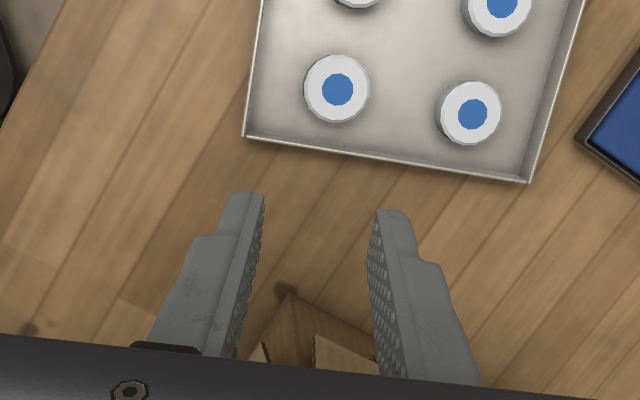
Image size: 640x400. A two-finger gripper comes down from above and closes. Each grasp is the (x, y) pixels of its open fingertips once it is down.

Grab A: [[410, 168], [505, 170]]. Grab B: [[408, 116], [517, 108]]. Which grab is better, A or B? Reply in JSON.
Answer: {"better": "B", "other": "misses"}

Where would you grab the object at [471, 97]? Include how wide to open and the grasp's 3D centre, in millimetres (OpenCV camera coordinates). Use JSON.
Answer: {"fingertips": [[426, 138], [501, 84]], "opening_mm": 61, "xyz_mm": [97, -59, 351]}

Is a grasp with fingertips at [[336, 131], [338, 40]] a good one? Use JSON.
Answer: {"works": true}

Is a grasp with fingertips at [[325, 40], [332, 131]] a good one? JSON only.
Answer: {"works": true}

